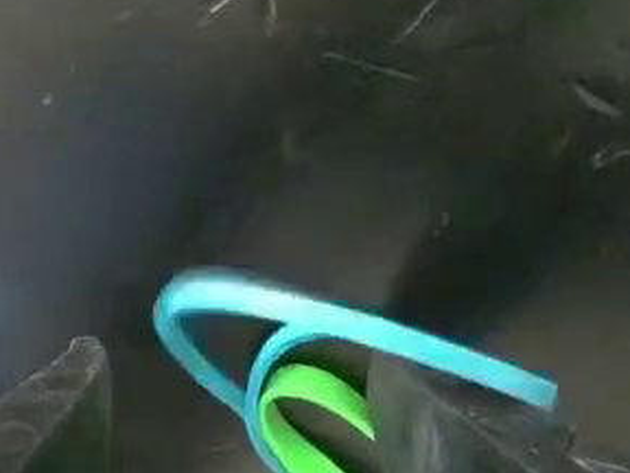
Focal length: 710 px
Query: Report the depth value at point (235,125). Answer in meters. Answer in JSON.
Result: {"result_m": 0.101}
Query: Along the viewing direction, how far away is point (580,465), in meters? Answer in JSON.
Result: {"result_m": 0.072}
Query: Point (173,117) is how far from the camera, in meters? Answer in JSON.
Result: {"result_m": 0.101}
Query: Measure how far point (580,465) and point (276,160) are from each other. Answer in meters. Answer in JSON.
Result: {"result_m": 0.055}
Query: What is the depth value of point (77,88), in meters? Answer in JSON.
Result: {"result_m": 0.100}
